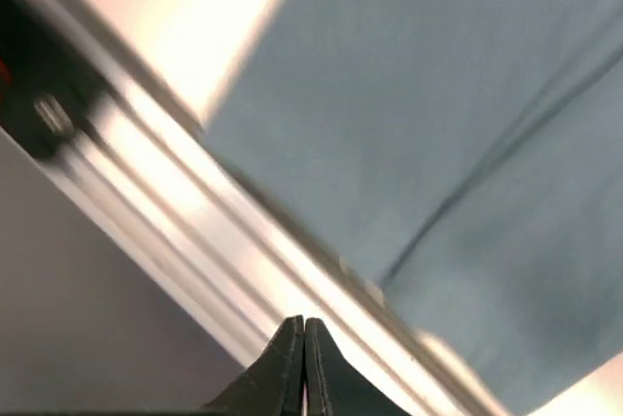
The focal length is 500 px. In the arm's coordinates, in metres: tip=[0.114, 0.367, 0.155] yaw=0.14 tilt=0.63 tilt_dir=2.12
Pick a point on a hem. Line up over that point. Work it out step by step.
Hem: at (331, 230)
Where the gripper would land: (379, 224)
Offset right in the image ≈ -0.027 m
Offset up in the image ≈ -0.006 m
Image right, in the arm's axes = (cos(yaw), sin(yaw)) = (cos(0.14), sin(0.14)) = (0.990, 0.140)
Image up, in the arm's axes = (-sin(yaw), cos(yaw)) = (-0.140, 0.990)
Move = offset right × image right + offset up × image up = -0.027 × (0.990, 0.140) + (-0.006) × (-0.140, 0.990) = (-0.026, -0.010) m
New position = tip + move = (0.114, 0.367) + (-0.026, -0.010) = (0.088, 0.357) m
Distance to move = √((-0.026)² + (-0.010)²) = 0.028 m
Already lined up (within 0.02 m)? 0.028 ≥ 0.02, so no
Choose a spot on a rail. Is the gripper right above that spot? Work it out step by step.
Rail: at (261, 272)
Where the gripper would land: (379, 224)
Offset right in the image ≈ -0.072 m
Offset up in the image ≈ -0.035 m
Image right, in the arm's axes = (cos(yaw), sin(yaw)) = (cos(0.14), sin(0.14)) = (0.990, 0.140)
Image up, in the arm's axes = (-sin(yaw), cos(yaw)) = (-0.140, 0.990)
Move = offset right × image right + offset up × image up = -0.072 × (0.990, 0.140) + (-0.035) × (-0.140, 0.990) = (-0.066, -0.045) m
New position = tip + move = (0.114, 0.367) + (-0.066, -0.045) = (0.048, 0.322) m
Distance to move = √((-0.066)² + (-0.045)²) = 0.080 m
Lined up (within 0.02 m)? 0.080 ≥ 0.02, so no
